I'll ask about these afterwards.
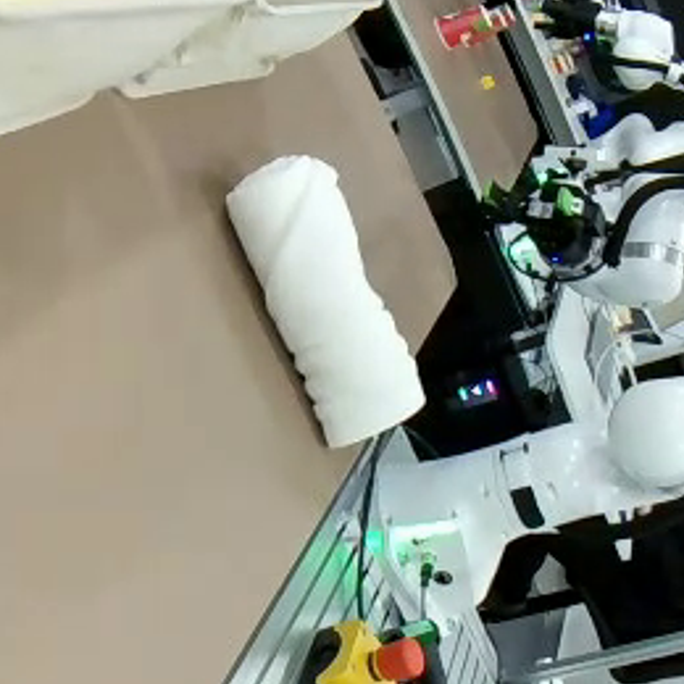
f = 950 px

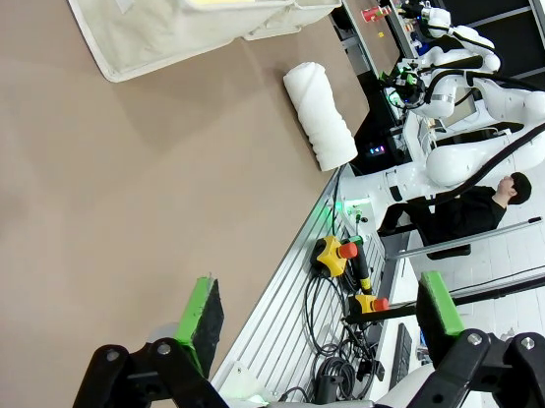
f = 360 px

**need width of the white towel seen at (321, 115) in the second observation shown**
7.3 cm

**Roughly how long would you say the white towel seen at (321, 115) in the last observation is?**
20.7 cm

